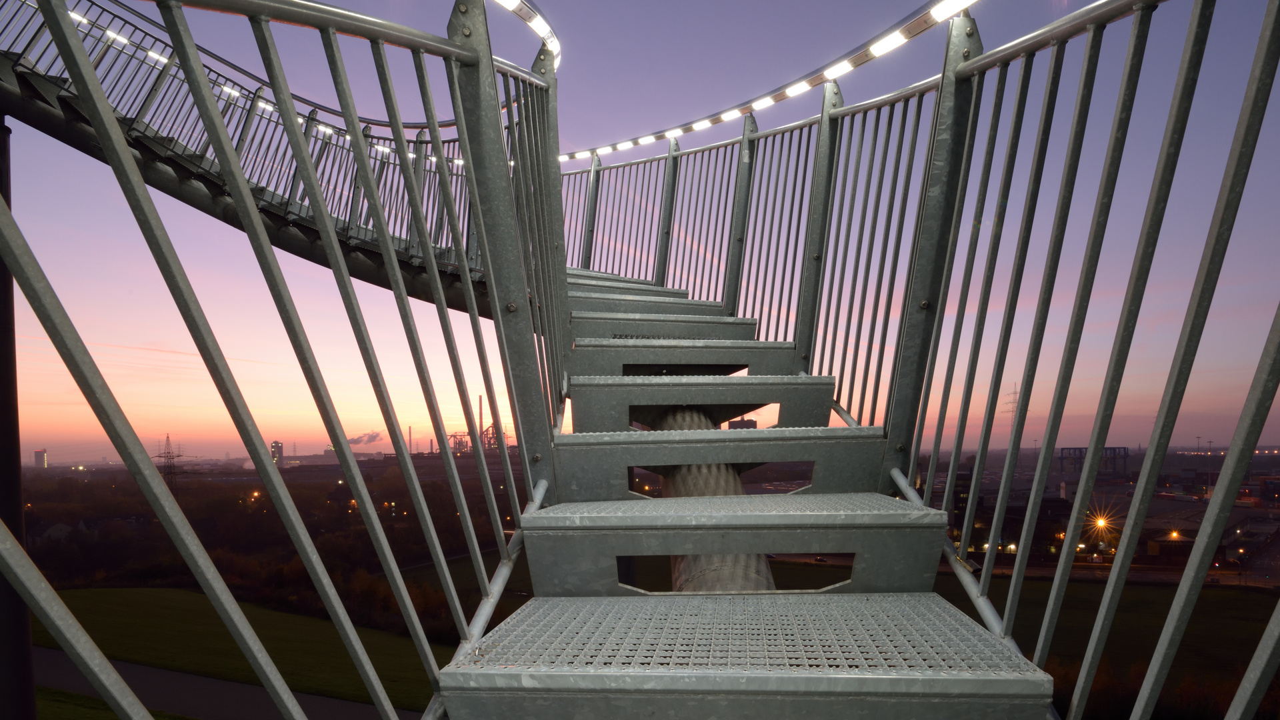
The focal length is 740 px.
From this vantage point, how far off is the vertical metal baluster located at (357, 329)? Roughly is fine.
1.12 meters.

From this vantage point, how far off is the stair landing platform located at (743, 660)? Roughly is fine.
1.18 meters.

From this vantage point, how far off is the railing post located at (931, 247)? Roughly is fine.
1.76 meters.

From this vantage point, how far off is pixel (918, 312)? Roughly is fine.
1.77 meters.

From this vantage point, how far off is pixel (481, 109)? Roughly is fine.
1.50 meters.

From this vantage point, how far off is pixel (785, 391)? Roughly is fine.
2.15 meters.

